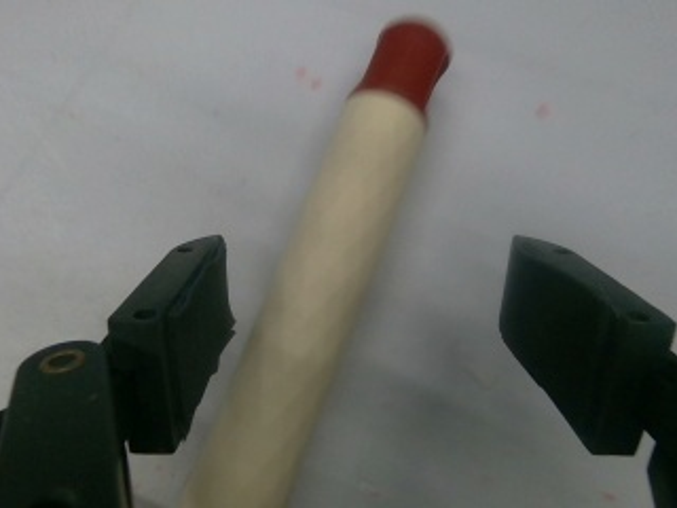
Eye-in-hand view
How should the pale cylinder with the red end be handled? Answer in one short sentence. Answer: Hold it firmly around its middle, since its round shape could make it roll away.
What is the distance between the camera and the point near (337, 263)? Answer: 4.7 inches
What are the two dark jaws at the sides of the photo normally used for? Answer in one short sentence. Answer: They are normally used to close around objects and pick them up.
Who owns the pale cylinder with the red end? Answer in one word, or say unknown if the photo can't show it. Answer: Unknown
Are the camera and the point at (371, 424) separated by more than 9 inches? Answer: nope
